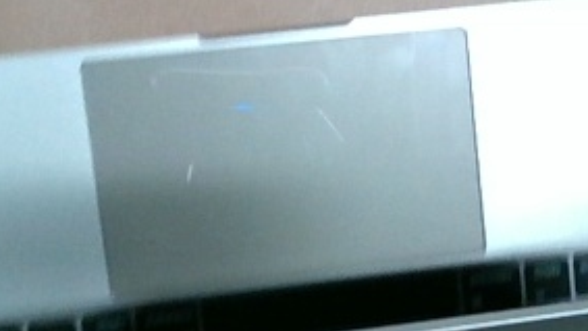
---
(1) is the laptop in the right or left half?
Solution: Left
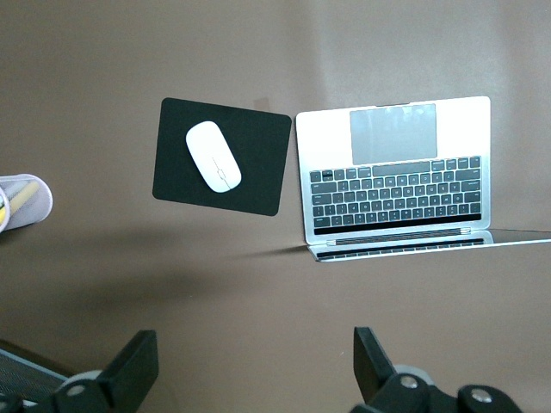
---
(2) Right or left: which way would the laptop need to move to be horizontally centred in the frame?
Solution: Left
